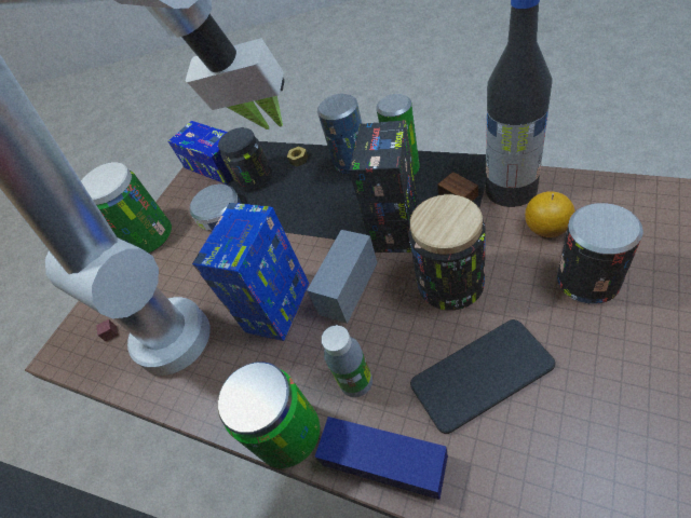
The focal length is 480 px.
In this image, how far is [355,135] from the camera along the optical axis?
776mm

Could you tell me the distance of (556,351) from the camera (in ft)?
1.86

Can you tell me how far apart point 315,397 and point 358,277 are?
16.8 centimetres

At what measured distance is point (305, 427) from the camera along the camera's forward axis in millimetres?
519

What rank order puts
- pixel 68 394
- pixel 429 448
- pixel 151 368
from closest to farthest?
pixel 429 448, pixel 151 368, pixel 68 394

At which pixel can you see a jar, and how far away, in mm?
[269,414], 471 mm

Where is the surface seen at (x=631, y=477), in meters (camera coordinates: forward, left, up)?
(0.475, -0.283, -0.217)

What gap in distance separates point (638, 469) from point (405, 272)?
349 mm

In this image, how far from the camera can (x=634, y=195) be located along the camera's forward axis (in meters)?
0.68

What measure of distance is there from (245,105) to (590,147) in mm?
1751

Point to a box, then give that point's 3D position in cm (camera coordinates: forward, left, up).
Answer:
[201, 151], at (85.6, 25.7, 19.2)

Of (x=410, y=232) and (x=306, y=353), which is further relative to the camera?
(x=306, y=353)

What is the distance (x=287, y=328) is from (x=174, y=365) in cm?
15.9

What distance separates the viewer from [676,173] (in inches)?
71.10

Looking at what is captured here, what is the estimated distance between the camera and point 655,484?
468 mm

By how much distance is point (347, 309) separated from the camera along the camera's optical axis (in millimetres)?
642

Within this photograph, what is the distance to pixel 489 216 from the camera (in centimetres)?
71.4

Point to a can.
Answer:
(212, 204)

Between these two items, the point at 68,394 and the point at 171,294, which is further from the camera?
the point at 68,394

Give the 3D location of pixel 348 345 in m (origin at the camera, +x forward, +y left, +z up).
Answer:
(0.511, -0.003, -0.093)

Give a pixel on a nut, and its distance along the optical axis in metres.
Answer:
(297, 157), 0.870 metres
